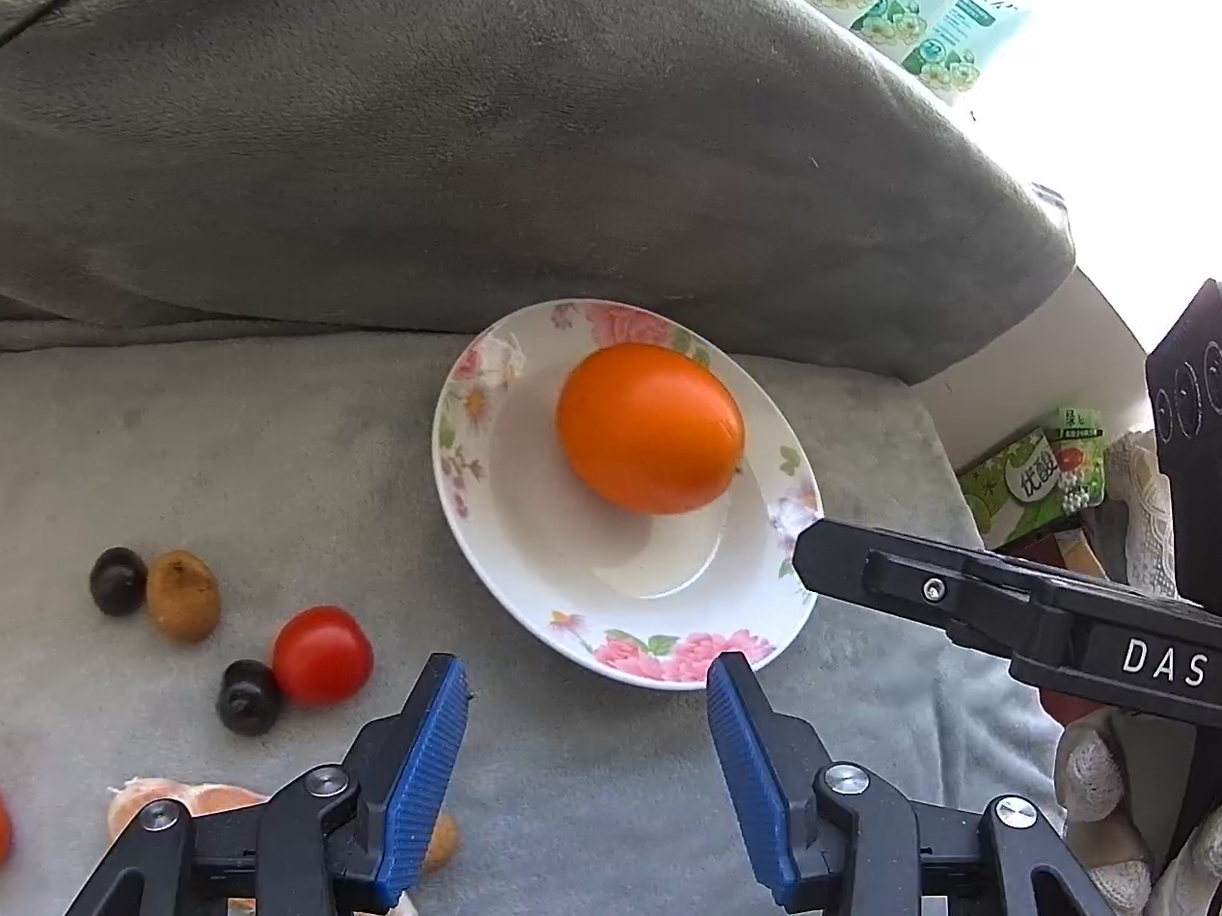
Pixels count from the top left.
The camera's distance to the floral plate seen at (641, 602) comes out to 23 cm.
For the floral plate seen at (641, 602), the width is 17 cm.
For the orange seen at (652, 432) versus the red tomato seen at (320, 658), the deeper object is the orange.
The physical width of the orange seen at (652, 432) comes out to 7 cm.
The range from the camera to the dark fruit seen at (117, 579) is 15 cm.
